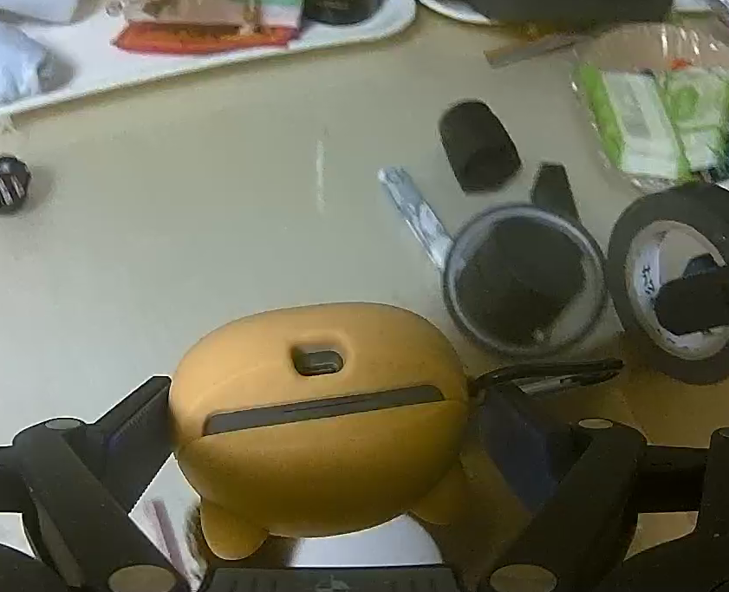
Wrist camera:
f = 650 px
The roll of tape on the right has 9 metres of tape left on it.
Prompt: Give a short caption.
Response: Gripper holding a rounded case over a cluttered table

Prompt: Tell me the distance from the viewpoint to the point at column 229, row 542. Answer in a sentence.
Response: The depth of the point at column 229, row 542 is 13.2 centimetres.

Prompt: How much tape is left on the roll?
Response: There are 9 metres of tape left on the roll.

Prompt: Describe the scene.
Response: A black two-fingered gripper is around a rounded earbud-style case above a pale tabletop. To the right are a roll of tape, a round clear-looking item with a dark inside, and some small dark objects. A white tray and a clear plastic package with green and white contents sit toward the back.

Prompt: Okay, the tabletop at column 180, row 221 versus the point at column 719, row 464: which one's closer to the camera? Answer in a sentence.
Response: Of the tabletop at column 180, row 221 and the point at column 719, row 464, nearest the camera position is the point at column 719, row 464.

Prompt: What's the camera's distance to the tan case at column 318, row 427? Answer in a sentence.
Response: The camera is separated from the tan case at column 318, row 427 by 12.8 centimetres.

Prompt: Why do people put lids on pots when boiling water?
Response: A lid traps heat, so the water boils faster.

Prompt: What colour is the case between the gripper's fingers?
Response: Yellow-orange

